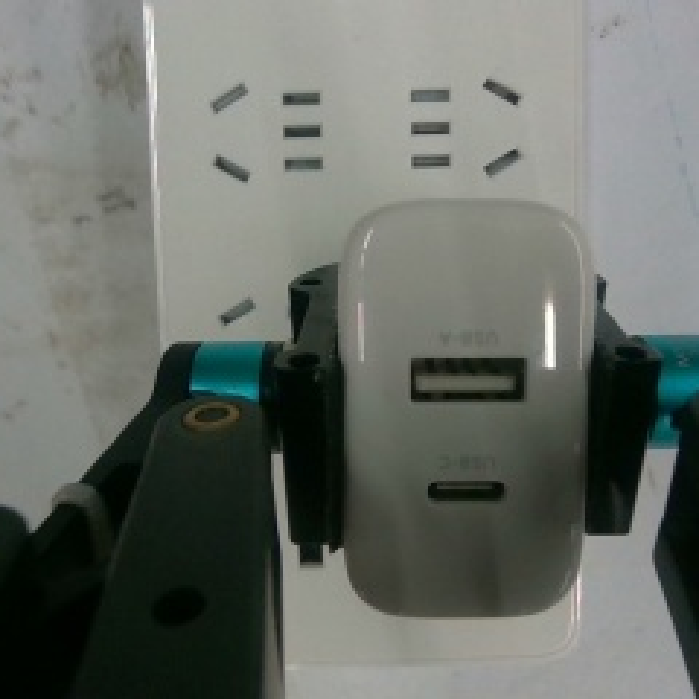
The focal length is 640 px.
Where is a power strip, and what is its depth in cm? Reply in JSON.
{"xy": [342, 109], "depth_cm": 12.3}
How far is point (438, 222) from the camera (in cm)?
8.5
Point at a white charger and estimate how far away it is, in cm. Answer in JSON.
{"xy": [464, 269], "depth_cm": 8.5}
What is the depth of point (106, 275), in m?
0.15
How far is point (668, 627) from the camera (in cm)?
16.2
